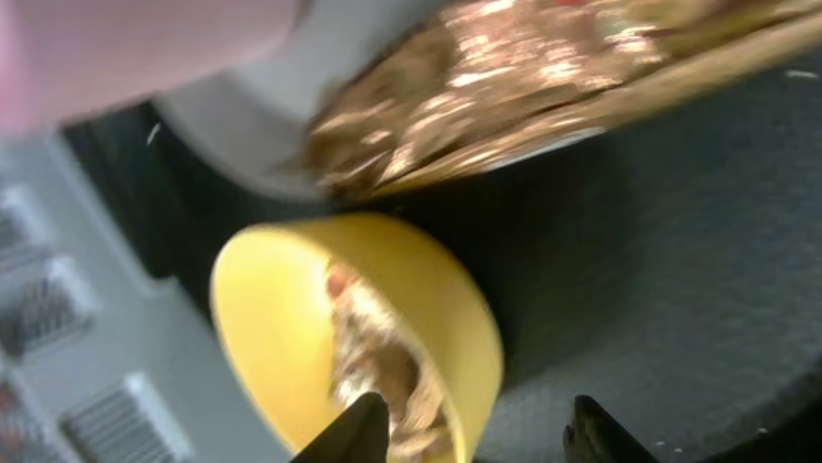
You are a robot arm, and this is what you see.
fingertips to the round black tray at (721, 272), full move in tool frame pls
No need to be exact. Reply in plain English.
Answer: 68 millimetres to the right, 6 millimetres up and 48 millimetres forward in the gripper frame.
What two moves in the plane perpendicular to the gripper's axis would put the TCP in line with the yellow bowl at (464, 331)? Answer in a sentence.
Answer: The alignment correction needed for the yellow bowl at (464, 331) in the gripper frame is 3 millimetres to the left and 21 millimetres down.
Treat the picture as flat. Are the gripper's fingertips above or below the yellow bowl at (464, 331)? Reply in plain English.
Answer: The gripper's fingertips appear below the yellow bowl at (464, 331) in the picture.
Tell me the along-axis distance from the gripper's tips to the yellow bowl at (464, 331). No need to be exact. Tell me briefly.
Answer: 58 millimetres more.
